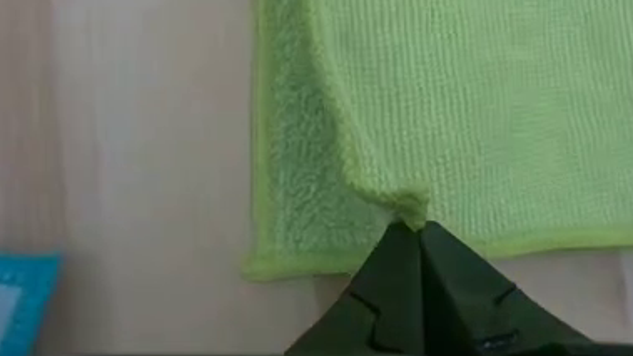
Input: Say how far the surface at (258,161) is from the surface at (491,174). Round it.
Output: 0.06 metres.
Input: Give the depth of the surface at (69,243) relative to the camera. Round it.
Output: 0.13 metres.
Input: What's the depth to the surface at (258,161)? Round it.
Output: 0.14 metres.
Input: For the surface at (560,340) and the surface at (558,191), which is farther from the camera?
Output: The surface at (558,191).
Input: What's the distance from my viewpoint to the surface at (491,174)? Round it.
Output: 0.14 metres.
